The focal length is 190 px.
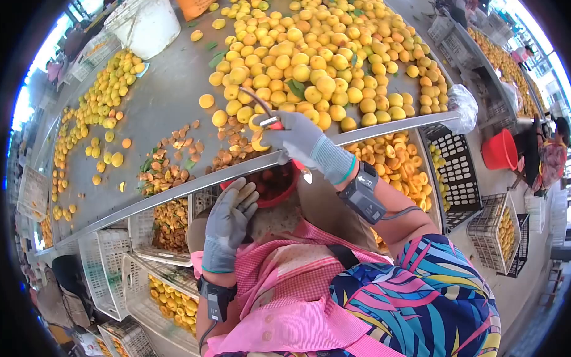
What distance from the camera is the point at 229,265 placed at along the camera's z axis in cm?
30.1

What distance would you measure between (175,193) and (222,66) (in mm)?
386

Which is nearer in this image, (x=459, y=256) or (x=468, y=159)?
(x=459, y=256)

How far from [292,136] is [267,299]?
289 mm

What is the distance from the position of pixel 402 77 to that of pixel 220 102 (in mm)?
610

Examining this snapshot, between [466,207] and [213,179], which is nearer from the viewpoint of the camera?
[213,179]

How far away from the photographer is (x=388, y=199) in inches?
10.15

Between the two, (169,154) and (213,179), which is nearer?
(213,179)

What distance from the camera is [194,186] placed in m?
0.418

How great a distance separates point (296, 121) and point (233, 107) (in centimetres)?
26.3

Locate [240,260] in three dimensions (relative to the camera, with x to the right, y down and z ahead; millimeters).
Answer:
(-100, 176, 378)

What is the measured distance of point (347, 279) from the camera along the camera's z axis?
252 mm

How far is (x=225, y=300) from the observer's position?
25.2cm

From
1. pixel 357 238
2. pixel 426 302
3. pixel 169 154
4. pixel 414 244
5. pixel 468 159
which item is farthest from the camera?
pixel 468 159

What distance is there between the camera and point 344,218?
1.259 feet

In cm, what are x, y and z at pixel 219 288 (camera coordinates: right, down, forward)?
(-10.5, 16.8, 24.5)

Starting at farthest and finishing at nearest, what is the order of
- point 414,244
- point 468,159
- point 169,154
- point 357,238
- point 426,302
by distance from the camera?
point 468,159, point 169,154, point 357,238, point 414,244, point 426,302

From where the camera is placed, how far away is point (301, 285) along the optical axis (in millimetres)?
296

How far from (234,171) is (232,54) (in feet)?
1.254

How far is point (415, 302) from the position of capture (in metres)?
0.148

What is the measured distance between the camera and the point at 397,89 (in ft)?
1.617

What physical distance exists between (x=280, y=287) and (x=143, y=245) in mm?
698

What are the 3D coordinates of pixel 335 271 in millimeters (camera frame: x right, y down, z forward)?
(89, 168, 306)
